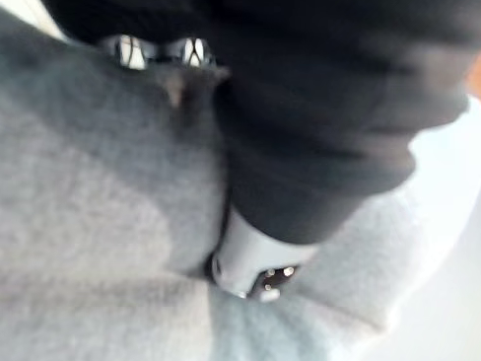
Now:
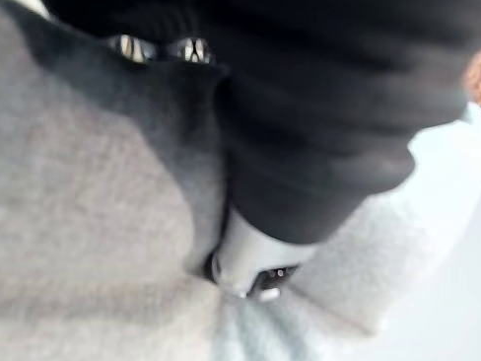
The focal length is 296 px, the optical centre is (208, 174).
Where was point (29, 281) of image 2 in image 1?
moved
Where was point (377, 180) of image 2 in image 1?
on the gripper
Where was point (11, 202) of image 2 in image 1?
moved
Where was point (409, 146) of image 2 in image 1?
on the gripper
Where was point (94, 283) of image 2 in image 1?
moved
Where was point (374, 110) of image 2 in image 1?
on the gripper
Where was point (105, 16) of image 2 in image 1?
on the gripper
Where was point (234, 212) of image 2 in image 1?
on the gripper
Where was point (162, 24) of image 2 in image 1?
on the gripper
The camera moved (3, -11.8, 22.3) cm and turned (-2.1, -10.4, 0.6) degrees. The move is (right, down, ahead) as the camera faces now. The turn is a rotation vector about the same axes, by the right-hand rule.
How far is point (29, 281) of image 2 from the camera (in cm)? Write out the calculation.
In image 1: it moved, so can't triangulate
Depth ~ 7.3 cm
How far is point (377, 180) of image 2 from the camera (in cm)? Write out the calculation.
In image 1: it moves with the camera, so can't triangulate
Depth ~ 6.3 cm
